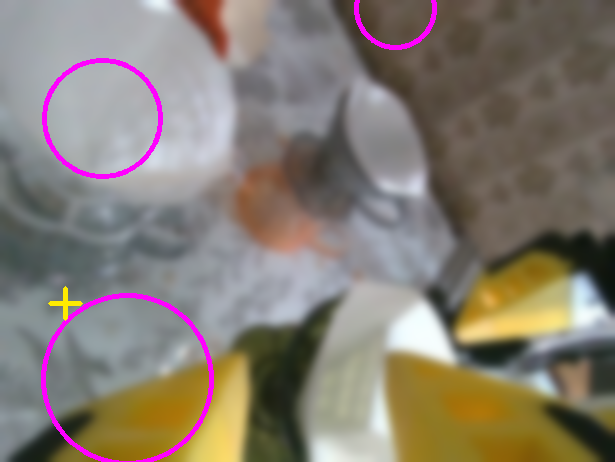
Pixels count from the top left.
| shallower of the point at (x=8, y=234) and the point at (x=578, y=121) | point at (x=8, y=234) |
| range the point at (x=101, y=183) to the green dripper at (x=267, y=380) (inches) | 6 |
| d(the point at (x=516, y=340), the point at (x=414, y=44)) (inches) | 22 |
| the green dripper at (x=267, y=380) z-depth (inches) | 10 |
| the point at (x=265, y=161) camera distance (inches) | 18 |
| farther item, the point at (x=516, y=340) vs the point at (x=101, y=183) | point at (x=516, y=340) |
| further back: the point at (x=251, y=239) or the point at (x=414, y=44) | point at (x=414, y=44) |
